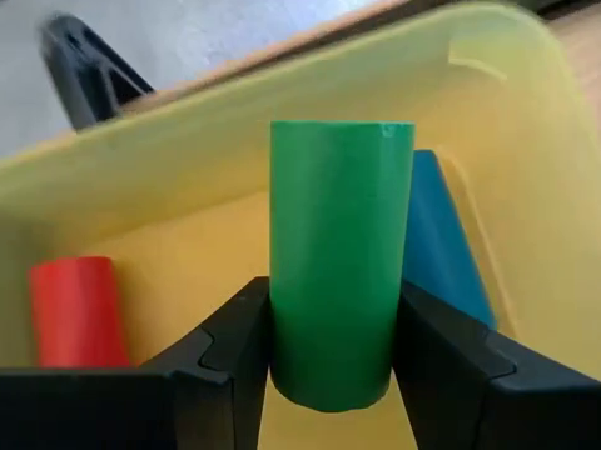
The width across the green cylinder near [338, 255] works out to 2.7 centimeters.
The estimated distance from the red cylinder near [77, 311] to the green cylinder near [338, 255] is 11.6 centimeters.
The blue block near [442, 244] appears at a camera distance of 12.6 centimeters.
